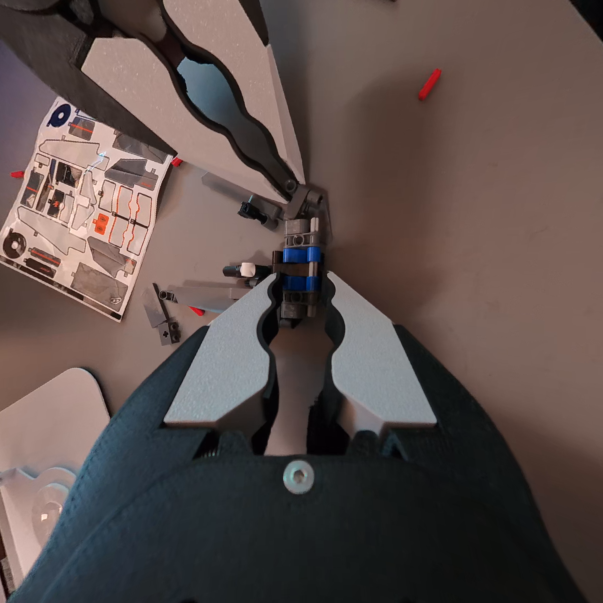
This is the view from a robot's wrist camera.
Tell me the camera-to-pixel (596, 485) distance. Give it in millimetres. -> 122
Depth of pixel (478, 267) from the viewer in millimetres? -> 137
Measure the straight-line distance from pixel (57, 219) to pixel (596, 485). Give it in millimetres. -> 406
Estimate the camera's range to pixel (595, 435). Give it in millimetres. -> 122
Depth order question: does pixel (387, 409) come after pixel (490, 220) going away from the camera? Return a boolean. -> false
